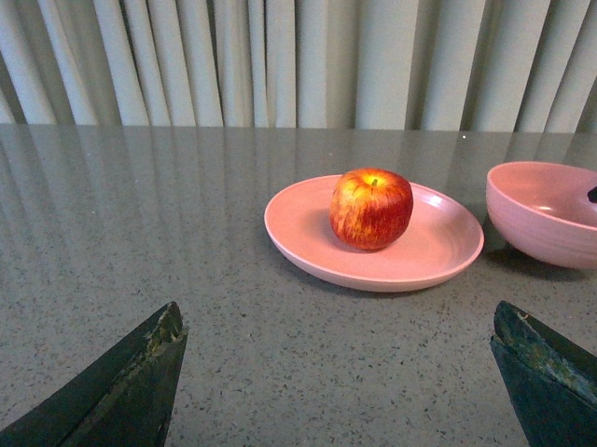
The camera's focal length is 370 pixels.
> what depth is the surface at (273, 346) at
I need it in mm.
Around 237 mm
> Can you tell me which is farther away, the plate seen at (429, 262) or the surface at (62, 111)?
The surface at (62, 111)
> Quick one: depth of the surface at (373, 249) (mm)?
Around 318 mm
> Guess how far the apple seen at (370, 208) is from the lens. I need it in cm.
Around 29.3 cm
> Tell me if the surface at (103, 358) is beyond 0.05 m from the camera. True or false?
True
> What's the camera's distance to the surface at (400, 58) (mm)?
Around 649 mm
